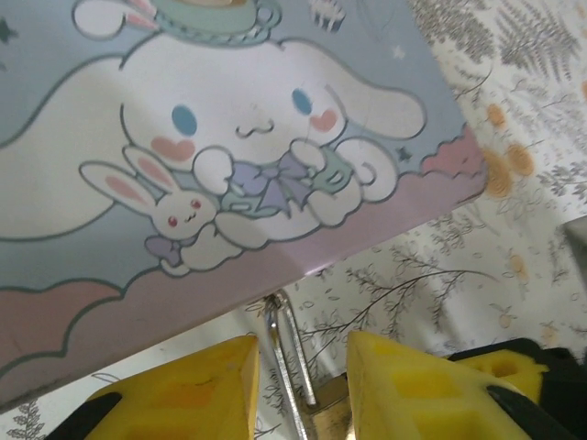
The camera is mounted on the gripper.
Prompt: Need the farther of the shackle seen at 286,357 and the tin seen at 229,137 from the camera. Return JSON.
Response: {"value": "shackle"}

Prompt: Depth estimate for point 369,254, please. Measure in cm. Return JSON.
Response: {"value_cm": 18.8}

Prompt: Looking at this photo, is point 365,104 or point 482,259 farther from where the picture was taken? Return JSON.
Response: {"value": "point 482,259"}

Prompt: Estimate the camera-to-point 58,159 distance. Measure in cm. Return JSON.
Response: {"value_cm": 7.2}

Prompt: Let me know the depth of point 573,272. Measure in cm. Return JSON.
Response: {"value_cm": 25.8}

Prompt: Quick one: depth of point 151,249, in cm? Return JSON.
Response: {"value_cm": 7.5}

